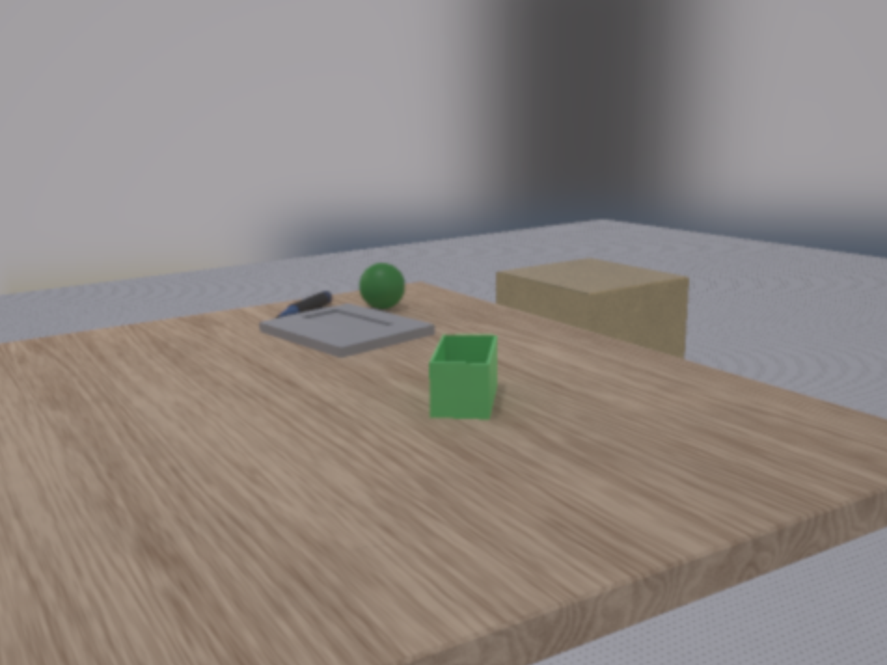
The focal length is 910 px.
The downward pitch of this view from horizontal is 15°.
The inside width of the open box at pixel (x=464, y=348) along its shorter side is 4.3cm.
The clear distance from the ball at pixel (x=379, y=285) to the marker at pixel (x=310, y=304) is 4.4cm.
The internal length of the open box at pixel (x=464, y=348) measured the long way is 8.4cm.
